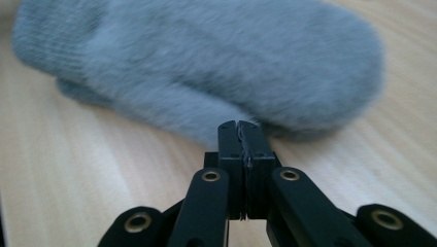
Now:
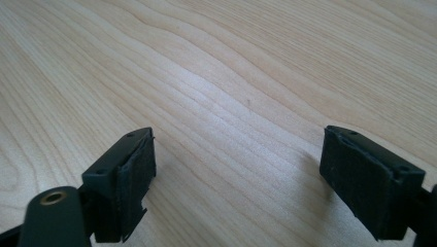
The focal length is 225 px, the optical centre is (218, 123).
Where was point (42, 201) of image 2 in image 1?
on the gripper
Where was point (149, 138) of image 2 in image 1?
on the gripper
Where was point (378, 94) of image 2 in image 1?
out of view
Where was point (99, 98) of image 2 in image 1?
hidden
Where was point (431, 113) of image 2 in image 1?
out of view
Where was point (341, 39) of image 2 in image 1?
out of view
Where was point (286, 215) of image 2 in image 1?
out of view
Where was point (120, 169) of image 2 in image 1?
on the gripper
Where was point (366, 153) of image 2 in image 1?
on the gripper
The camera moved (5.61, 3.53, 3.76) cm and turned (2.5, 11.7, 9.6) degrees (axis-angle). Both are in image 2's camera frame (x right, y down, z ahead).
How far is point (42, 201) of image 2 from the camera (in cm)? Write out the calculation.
Same point in image 1: it moves with the camera, so can't triangulate
Estimated depth ≈ 5.2 cm
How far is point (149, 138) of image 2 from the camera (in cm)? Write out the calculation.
Same point in image 1: it moves with the camera, so can't triangulate
Estimated depth ≈ 8.2 cm
